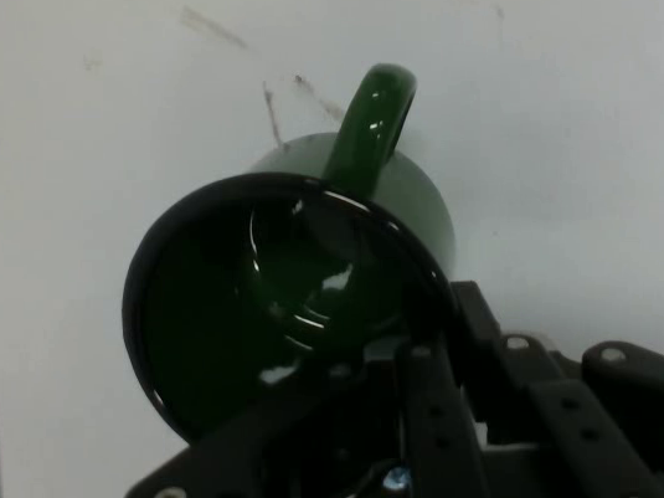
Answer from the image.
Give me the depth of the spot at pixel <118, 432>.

Close to 0.332 metres.

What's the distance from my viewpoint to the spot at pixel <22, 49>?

0.335 metres.

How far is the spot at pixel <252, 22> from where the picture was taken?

I'd estimate 0.294 metres.

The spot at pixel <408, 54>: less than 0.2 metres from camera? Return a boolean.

false

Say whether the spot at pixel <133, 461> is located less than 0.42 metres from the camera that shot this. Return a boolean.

true

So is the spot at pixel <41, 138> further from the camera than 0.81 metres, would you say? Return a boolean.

false

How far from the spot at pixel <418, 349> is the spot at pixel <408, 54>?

roughly 0.153 metres

